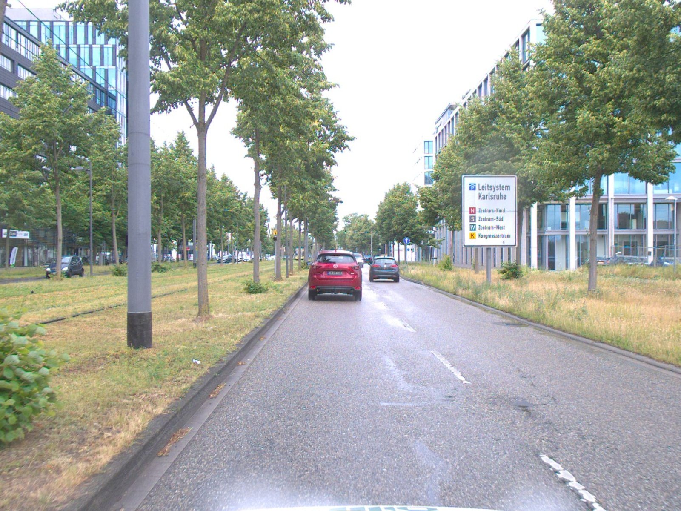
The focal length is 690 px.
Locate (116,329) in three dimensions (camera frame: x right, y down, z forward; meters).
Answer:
(-4.43, 1.39, 13.62)

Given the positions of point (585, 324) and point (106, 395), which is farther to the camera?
point (585, 324)

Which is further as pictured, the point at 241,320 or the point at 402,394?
the point at 241,320

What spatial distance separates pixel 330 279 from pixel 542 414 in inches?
625

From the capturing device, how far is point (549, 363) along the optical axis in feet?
32.6

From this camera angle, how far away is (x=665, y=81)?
1521 cm

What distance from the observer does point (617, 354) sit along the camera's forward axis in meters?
11.1

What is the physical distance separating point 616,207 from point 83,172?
176ft

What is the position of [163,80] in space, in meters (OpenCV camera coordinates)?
(-3.23, -3.04, 12.57)

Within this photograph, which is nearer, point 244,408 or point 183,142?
point 244,408

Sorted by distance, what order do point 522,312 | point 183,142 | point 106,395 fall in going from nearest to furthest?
point 106,395, point 522,312, point 183,142

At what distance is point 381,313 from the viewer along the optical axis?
18526 millimetres

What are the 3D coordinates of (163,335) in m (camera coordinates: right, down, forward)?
(-3.00, 1.29, 11.72)

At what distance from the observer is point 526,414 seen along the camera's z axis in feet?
22.1

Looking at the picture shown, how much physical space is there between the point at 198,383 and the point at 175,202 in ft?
163

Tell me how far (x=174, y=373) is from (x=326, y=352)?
3380mm

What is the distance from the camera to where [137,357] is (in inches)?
361

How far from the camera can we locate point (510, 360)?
10.3 m

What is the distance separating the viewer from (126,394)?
21.6 ft

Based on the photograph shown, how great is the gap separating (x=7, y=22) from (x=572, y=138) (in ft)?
81.5

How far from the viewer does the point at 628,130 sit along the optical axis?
21.7 meters

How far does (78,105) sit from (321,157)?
40.2 feet

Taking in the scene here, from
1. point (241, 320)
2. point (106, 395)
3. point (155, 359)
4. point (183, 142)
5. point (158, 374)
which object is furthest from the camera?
point (183, 142)
